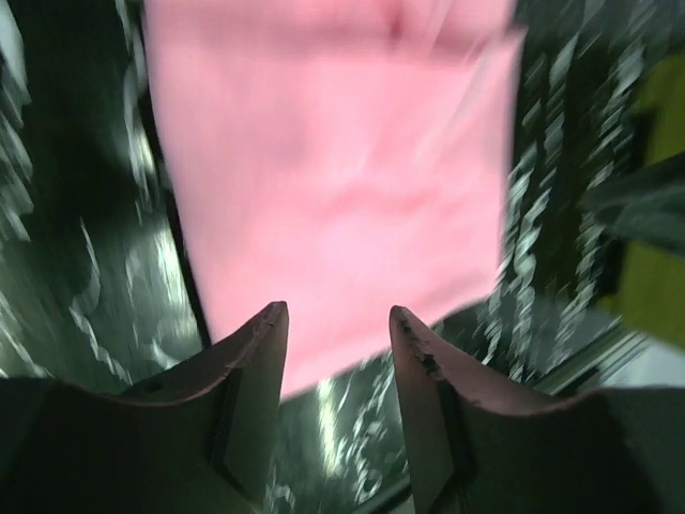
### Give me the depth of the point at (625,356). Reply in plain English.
It's 70.2 centimeters away.

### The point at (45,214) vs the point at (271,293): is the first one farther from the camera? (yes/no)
No

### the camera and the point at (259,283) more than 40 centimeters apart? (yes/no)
No

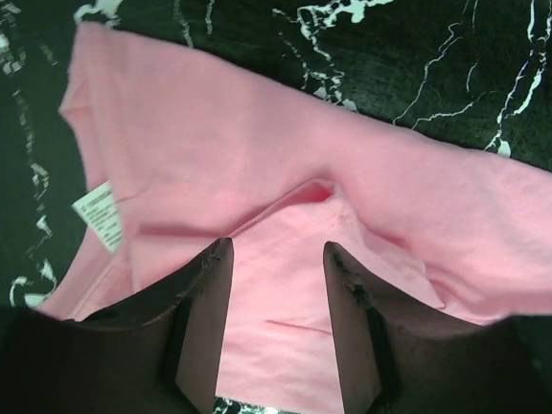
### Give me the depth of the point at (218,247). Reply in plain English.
It's 13.1 centimeters away.

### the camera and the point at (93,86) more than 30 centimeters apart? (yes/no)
No

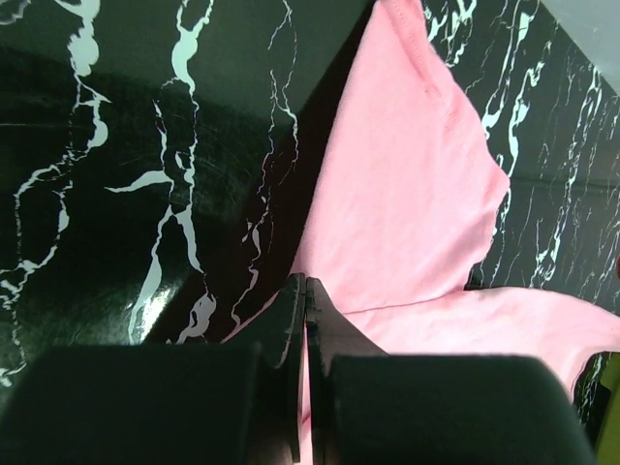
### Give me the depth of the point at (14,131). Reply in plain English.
It's 11.8 centimeters away.

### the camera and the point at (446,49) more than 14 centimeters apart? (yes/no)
Yes

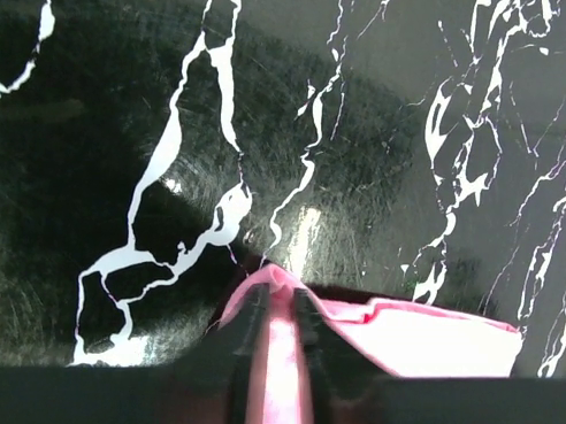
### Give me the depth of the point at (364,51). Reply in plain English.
It's 14.8 centimeters away.

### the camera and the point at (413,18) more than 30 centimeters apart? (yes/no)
No

